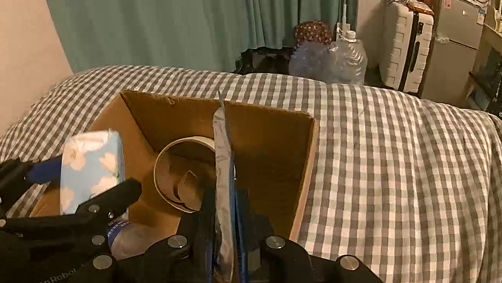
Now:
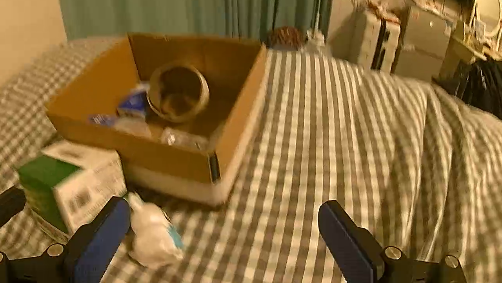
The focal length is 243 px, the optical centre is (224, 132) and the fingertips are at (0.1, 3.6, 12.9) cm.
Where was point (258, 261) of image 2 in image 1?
out of view
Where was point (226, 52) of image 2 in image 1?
[257, 121]
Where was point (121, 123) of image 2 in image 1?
[123, 234]
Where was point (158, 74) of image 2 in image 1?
[166, 151]
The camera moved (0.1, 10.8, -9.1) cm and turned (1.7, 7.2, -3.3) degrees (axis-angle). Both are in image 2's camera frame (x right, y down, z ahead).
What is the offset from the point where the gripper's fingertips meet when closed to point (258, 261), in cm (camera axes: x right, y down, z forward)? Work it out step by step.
In image 1: out of view, so can't triangulate
Depth ≈ 20.9 cm
Right of the camera ≈ 3.3 cm
Down from the camera ≈ 12.4 cm
Offset = (right, down, depth) - fingertips = (3.3, 12.4, 20.9) - (0.1, 3.6, 12.9) = (3.2, 8.8, 8.0) cm
Between the fingers? no
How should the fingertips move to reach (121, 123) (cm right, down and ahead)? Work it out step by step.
In image 1: (123, 234)
Lens distortion: too large to triangulate
Depth ≈ 27.7 cm
Right of the camera ≈ -12.6 cm
Down from the camera ≈ -1.1 cm
Offset = (right, down, depth) - fingertips = (-12.6, -1.1, 27.7) - (0.1, 3.6, 12.9) = (-12.7, -4.7, 14.8) cm
Between the fingers? no
